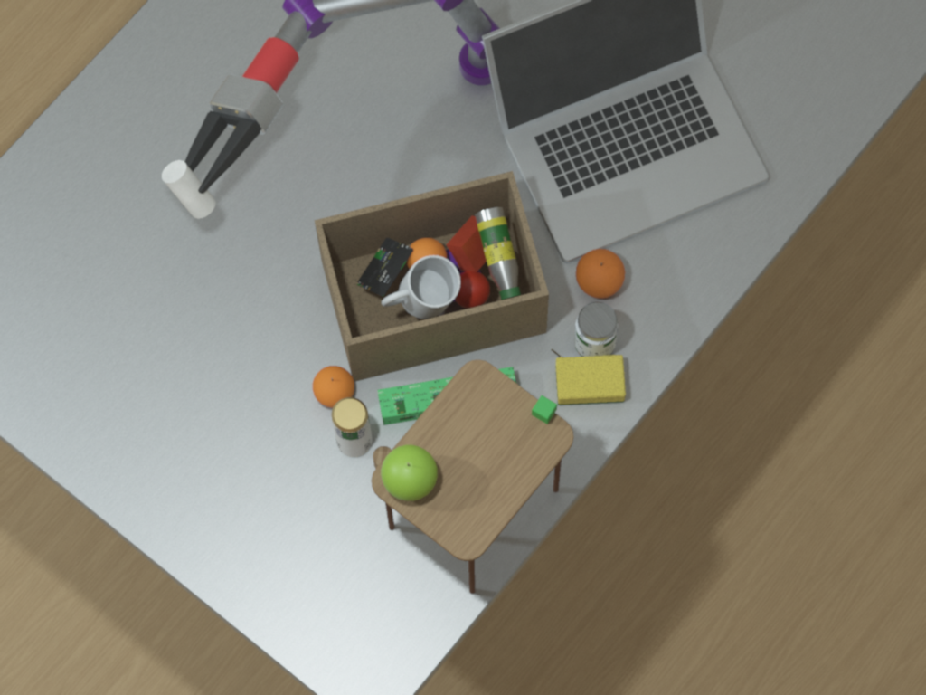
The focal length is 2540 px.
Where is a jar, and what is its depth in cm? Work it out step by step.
Location: (596, 330)
Endpoints: (596, 302), (596, 355)
Span in the image = 355 - 302 = 53 px
Actual span ≈ 8.1 cm
Distance from the camera = focal length · actual span / span in the image = 2540 · 8.1 / 53 = 388.2 cm
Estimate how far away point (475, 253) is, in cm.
375.5
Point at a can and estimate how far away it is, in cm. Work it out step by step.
Location: (352, 426)
Endpoints: (333, 430), (369, 424)
Span in the image = √((369 - 333)² + (430 - 424)²) = 36 px
Actual span ≈ 5.2 cm
Distance from the camera = focal length · actual span / span in the image = 2540 · 5.2 / 36 = 366.9 cm
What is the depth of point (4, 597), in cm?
445.7
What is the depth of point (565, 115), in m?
3.931
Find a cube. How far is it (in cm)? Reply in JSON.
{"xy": [544, 409], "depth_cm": 348.7}
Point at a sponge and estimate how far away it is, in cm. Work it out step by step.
Location: (590, 380)
Endpoints: (556, 381), (623, 378)
Span in the image = √((623 - 556)² + (381 - 378)²) = 67 px
Actual span ≈ 10.1 cm
Distance from the camera = focal length · actual span / span in the image = 2540 · 10.1 / 67 = 382.9 cm
